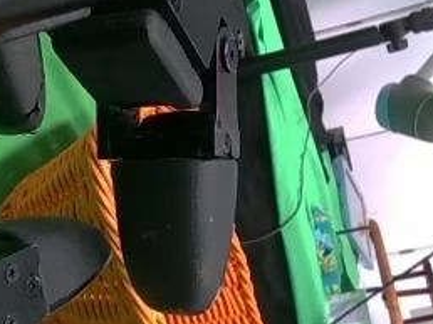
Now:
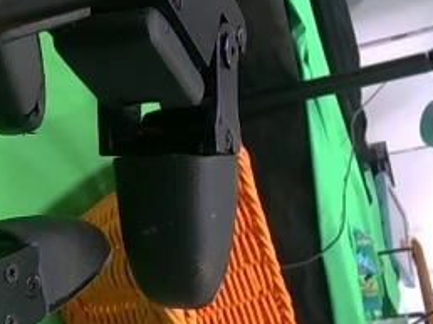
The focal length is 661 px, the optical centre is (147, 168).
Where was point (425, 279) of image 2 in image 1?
[383, 259]
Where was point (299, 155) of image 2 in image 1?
[256, 131]
